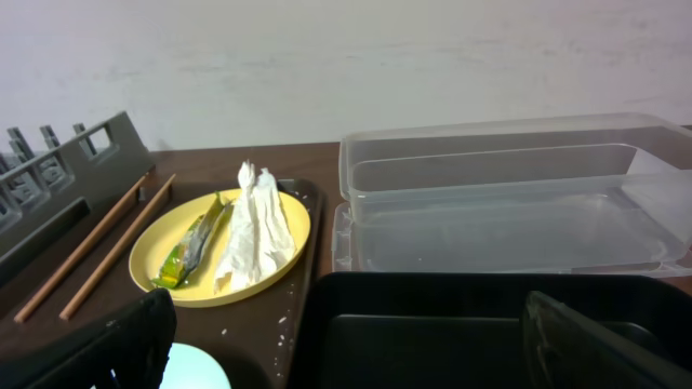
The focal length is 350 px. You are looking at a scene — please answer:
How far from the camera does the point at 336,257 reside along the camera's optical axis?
0.348 meters

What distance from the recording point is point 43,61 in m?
0.565

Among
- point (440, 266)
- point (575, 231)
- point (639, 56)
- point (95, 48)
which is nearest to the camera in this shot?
point (440, 266)

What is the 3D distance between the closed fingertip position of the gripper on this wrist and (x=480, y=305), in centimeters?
20.9

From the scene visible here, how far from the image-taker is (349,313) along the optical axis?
285 mm

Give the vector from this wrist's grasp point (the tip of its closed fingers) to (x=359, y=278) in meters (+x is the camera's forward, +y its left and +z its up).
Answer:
(0.172, -0.013, -0.030)

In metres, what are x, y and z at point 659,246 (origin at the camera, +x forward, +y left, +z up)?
(0.320, -0.291, -0.050)

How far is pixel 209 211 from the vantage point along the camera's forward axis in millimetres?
404

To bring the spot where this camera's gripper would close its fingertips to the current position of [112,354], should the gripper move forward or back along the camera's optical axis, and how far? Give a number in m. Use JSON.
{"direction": "back", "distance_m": 0.022}

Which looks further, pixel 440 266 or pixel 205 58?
pixel 205 58

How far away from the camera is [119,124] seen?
1.698 feet

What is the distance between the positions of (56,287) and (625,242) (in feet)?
1.827

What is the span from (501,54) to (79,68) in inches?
26.28

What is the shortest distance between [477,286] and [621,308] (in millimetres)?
106

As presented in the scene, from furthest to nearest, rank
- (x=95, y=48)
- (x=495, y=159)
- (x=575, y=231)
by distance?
1. (x=95, y=48)
2. (x=495, y=159)
3. (x=575, y=231)

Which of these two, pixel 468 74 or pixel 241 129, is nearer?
pixel 468 74

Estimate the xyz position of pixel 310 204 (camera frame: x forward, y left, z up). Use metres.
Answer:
(0.431, 0.039, -0.014)

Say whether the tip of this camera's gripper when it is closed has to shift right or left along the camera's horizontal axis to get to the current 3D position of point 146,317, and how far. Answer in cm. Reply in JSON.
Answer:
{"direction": "left", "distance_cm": 4.7}

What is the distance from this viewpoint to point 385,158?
368mm

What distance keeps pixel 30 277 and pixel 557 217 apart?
20.81 inches

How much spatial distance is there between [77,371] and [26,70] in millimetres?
735

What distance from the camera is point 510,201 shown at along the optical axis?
0.296m

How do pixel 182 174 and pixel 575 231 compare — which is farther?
pixel 182 174

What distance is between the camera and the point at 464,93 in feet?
1.805

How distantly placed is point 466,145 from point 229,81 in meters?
0.391

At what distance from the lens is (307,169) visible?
0.530m

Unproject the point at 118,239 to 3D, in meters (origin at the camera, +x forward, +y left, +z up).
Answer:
(0.406, 0.262, -0.054)
